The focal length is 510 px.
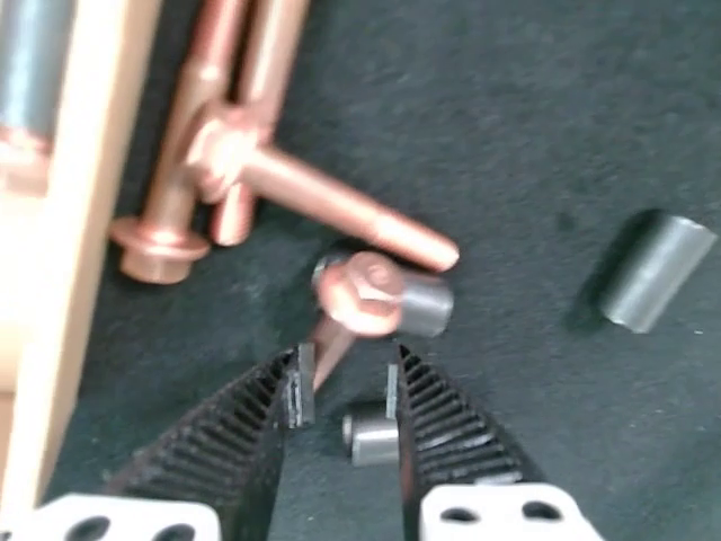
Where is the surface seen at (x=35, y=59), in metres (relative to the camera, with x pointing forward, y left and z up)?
(0.105, 0.064, 0.041)

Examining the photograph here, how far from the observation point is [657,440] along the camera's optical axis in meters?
0.21

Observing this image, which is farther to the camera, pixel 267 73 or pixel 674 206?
pixel 674 206

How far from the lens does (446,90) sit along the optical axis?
0.13 m

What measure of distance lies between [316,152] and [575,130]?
0.07 m

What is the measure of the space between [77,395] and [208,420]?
7.7 cm

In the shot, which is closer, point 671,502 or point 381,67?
point 381,67

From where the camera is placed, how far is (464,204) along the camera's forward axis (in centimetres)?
14.6

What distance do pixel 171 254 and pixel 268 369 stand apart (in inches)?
1.51

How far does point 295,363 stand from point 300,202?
0.04m

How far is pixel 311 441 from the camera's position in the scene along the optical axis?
0.18m

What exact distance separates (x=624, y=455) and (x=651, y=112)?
0.14m

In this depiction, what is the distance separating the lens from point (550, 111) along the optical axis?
138 mm

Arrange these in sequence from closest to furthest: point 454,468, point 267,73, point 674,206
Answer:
point 454,468 < point 267,73 < point 674,206

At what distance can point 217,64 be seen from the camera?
11.6 cm

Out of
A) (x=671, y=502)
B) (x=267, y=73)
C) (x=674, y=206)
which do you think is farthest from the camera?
(x=671, y=502)

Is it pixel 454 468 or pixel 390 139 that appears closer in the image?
pixel 454 468

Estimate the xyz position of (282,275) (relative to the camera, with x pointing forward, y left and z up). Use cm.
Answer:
(14.7, 2.0, -0.4)

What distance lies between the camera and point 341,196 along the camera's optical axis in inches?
5.19

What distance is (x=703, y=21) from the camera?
0.445 feet

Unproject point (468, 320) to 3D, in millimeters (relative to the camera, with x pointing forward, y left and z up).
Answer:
(166, -38, -19)

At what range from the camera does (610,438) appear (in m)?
0.21

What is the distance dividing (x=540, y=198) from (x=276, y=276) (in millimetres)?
79
